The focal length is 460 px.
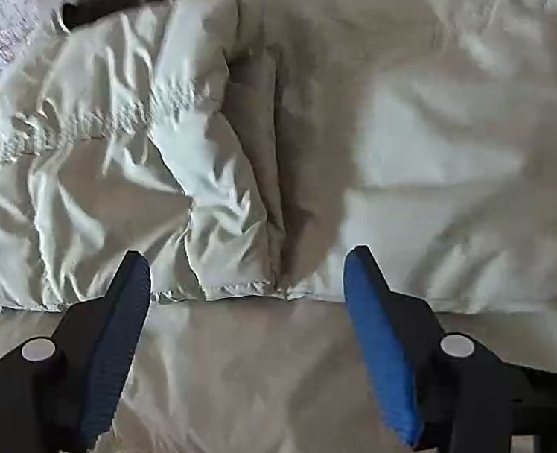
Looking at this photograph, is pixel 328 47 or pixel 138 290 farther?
pixel 328 47

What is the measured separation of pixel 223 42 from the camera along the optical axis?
185mm

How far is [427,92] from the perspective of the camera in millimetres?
155

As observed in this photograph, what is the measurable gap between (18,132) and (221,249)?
15.0cm

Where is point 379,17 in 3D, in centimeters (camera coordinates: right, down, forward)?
(4.3, -8.5, 17.4)

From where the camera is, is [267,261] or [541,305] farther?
[267,261]

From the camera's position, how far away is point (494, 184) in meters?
0.138

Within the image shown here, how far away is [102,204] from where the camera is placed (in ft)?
0.672

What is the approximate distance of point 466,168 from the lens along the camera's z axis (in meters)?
0.144

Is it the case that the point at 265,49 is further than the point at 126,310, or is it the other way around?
the point at 265,49

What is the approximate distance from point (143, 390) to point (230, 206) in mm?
93

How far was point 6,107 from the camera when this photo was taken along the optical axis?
245mm

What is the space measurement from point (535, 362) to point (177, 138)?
160 mm

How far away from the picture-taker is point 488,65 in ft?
0.482

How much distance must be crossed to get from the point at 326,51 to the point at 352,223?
7.5 cm

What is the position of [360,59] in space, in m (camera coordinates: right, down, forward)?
(0.034, -0.065, 0.173)

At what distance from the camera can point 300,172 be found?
18.2cm

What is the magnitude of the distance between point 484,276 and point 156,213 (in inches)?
5.30

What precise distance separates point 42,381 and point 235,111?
5.77 inches

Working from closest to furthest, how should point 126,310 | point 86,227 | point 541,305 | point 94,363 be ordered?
1. point 94,363
2. point 126,310
3. point 541,305
4. point 86,227

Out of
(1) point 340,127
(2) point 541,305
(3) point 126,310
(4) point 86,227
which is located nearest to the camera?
(3) point 126,310

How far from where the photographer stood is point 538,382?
7.8 centimetres

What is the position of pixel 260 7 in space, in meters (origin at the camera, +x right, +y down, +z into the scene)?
(-0.008, -0.103, 0.199)
